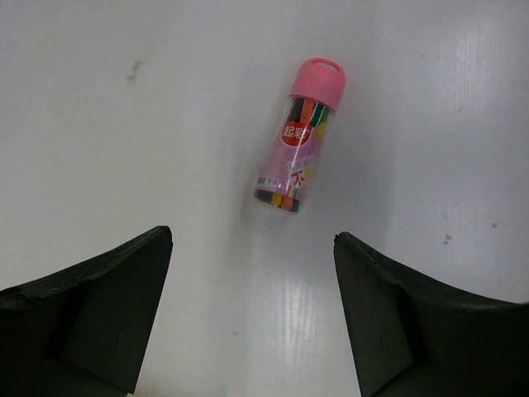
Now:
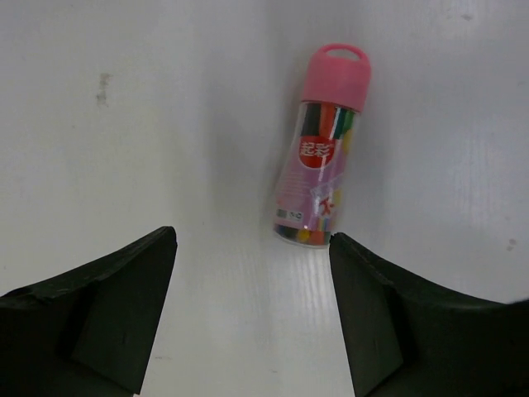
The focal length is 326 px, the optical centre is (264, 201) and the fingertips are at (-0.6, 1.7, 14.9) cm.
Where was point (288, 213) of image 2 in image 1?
[266, 180]
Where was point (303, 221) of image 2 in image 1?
[277, 187]
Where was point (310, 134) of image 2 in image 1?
[292, 120]
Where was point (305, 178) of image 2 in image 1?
[284, 153]
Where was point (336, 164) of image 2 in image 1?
[310, 146]
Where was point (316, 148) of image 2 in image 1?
[296, 131]
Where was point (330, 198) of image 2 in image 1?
[302, 173]
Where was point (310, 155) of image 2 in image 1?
[290, 136]
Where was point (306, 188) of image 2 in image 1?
[283, 161]
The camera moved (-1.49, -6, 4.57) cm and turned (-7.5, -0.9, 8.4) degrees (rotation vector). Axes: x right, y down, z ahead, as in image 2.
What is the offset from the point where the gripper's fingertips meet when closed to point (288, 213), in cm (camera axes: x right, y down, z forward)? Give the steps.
In image 1: (266, 180)
Lens distortion: small
Without the rotation = (266, 180) rotated by (7.5, 0.9, -8.4) degrees = (265, 136)
Shift in y = 136 − 213 = -77 px
Pixels from centre = 136 − 201 = -65 px
Depth = (focal length × move down − pixels from centre × move ahead) ÷ shift = (326 × (-6) − (-65) × 4.57) ÷ (-77) = (-1956 − (-297.05)) ÷ (-77) = -1658.95 ÷ (-77) = 21.5 cm
Right of the camera = (x − centre x) × depth ÷ focal length = (288 − 264) × 21.5 ÷ 326 = 1.6 cm
Down from the camera = (y − centre y) × depth ÷ focal length = (213 − 201) × 21.5 ÷ 326 = 0.8 cm
Offset = (right, down, depth) − fingertips = (1.6, 0.8, 21.5) − (-0.6, 1.7, 14.9) = (2.2, -0.9, 6.6) cm
Is that point where the fingertips would close? no
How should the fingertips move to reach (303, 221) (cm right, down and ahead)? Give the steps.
In image 1: (277, 187)
Lens distortion: small
Without the rotation = (277, 187) rotated by (7.5, 0.9, -8.4) degrees = (277, 142)
Shift in y = 142 − 221 = -79 px
Pixels from centre = 142 − 201 = -59 px
Depth = (focal length × move down − pixels from centre × move ahead) ÷ shift = (326 × (-6) − (-59) × 4.57) ÷ (-79) = (-1956 − (-269.63)) ÷ (-79) = -1686.37 ÷ (-79) = 21.3 cm
Right of the camera = (x − centre x) × depth ÷ focal length = (303 − 264) × 21.3 ÷ 326 = 2.5 cm
Down from the camera = (y − centre y) × depth ÷ focal length = (221 − 201) × 21.3 ÷ 326 = 1.3 cm
Offset = (right, down, depth) − fingertips = (2.5, 1.3, 21.3) − (-0.6, 1.7, 14.9) = (3.1, -0.4, 6.4) cm
Is that point where the fingertips would close? no
